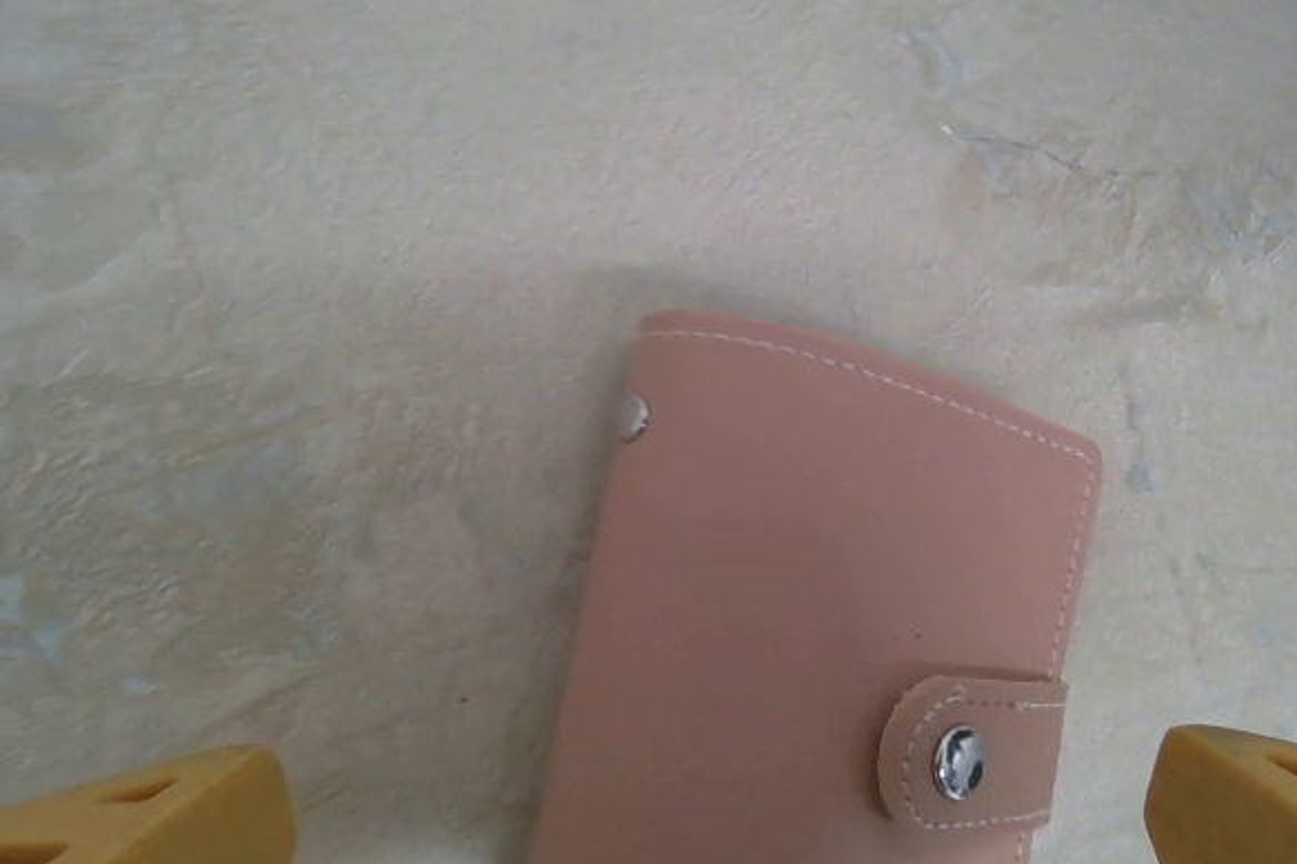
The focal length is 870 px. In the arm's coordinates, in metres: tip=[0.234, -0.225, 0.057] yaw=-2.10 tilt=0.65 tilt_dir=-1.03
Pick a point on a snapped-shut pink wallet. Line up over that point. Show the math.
Snapped-shut pink wallet: at (822, 687)
Spot straight below the gripper: (656, 734)
Gap right in the picture ≈ 0.022 m
Gap up in the picture ≈ 0.006 m
Picture right, in the arm's axes = (cos(yaw), sin(yaw)) = (cos(-2.10), sin(-2.10)) = (-0.505, -0.863)
Picture up, in the arm's axes = (-sin(yaw), cos(yaw)) = (0.863, -0.505)
Move = gap right · picture right + gap up · picture up = 0.022 · (-0.505, -0.863) + 0.006 · (0.863, -0.505) = (-0.006, -0.022) m
Goal = tip + move = (0.234, -0.225) + (-0.006, -0.022) = (0.228, -0.247) m
Distance to move = √((-0.006)² + (-0.022)²) = 0.023 m
Lined up before the move (within 0.02 m)? 0.023 ≥ 0.02, so no
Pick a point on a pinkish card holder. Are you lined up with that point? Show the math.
Pinkish card holder: at (813, 729)
Spot straight below the gripper: (656, 734)
Gap right in the picture ≈ 0.021 m
Gap up in the picture ≈ 0.000 m
Picture right, in the arm's axes = (cos(yaw), sin(yaw)) = (cos(-2.10), sin(-2.10)) = (-0.505, -0.863)
Picture up, in the arm's axes = (-sin(yaw), cos(yaw)) = (0.863, -0.505)
Move = gap right · picture right + gap up · picture up = 0.021 · (-0.505, -0.863) + 0.000 · (0.863, -0.505) = (-0.011, -0.018) m
Goal = tip + move = (0.234, -0.225) + (-0.011, -0.018) = (0.223, -0.243) m
Distance to move = √((-0.011)² + (-0.018)²) = 0.021 m
Lined up (within 0.02 m)? 0.021 ≥ 0.02, so no
